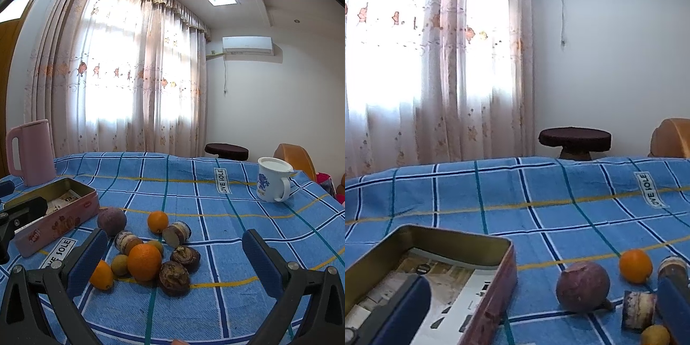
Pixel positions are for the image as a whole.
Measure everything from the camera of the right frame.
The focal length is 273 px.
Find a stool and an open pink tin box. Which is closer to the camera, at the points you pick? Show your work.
Stool: pixel (573, 141), depth ≈ 209.8 cm
Open pink tin box: pixel (450, 327), depth ≈ 21.8 cm
Compare the depths: 21.8 < 209.8
Closer: open pink tin box
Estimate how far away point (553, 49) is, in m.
2.375
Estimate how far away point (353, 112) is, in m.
0.888
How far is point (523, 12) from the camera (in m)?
2.071
